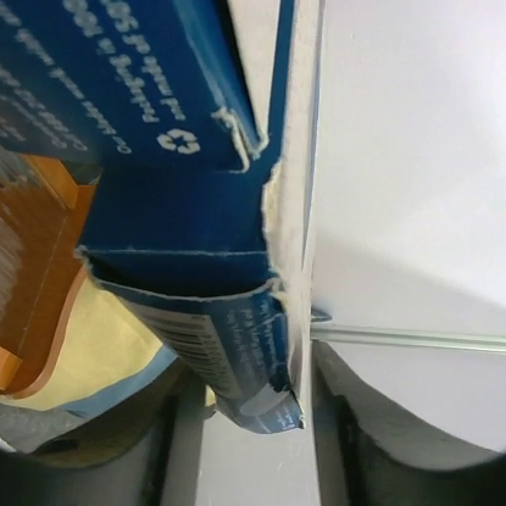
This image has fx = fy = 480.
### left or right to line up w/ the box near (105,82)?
left

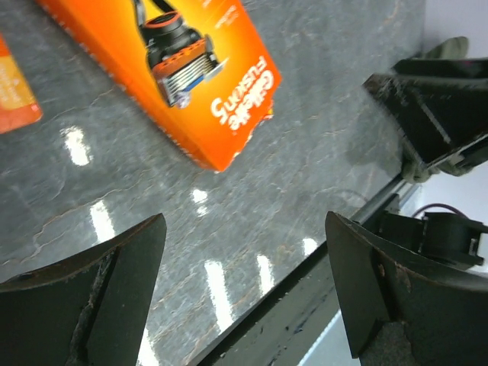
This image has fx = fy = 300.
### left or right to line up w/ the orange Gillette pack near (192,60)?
left

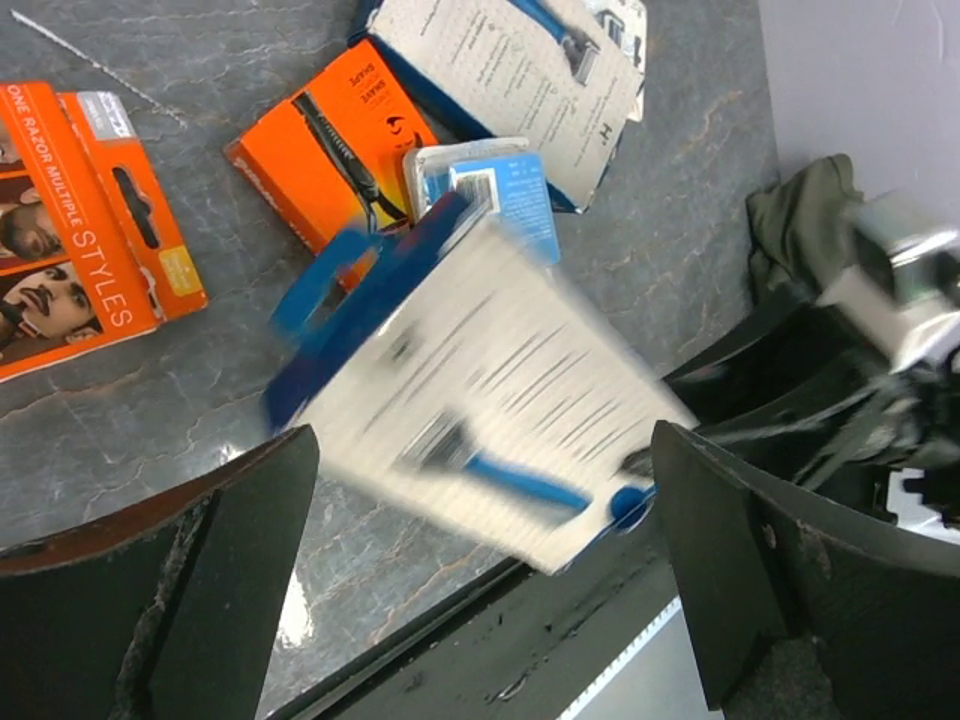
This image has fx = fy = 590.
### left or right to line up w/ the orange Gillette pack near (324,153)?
left

